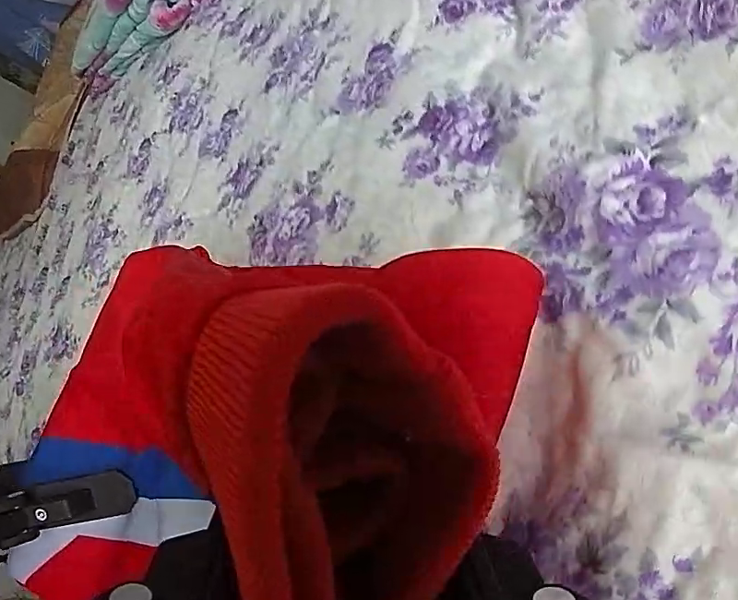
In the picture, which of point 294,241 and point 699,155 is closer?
point 699,155

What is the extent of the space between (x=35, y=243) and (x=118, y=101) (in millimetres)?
255

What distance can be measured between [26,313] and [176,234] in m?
0.41

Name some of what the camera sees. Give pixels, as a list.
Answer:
- ribbed red waistband (333, 459)

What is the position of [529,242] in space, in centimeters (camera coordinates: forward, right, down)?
(17.1, 5.0, -1.8)

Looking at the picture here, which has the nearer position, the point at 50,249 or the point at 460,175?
the point at 460,175

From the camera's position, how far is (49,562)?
0.622 ft

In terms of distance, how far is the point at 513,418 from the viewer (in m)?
0.15

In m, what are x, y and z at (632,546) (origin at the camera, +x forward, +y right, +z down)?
(0.113, 0.062, 0.055)

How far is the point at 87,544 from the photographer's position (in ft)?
0.63

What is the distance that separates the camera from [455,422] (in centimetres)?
9.5

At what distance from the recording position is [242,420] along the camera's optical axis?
75mm

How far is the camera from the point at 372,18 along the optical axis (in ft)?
0.95

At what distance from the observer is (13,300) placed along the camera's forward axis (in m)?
0.72

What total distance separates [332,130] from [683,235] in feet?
0.60

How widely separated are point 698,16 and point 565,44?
0.05 metres

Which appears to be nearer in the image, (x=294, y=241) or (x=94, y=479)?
(x=94, y=479)

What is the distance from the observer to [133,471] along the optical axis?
20.1 cm
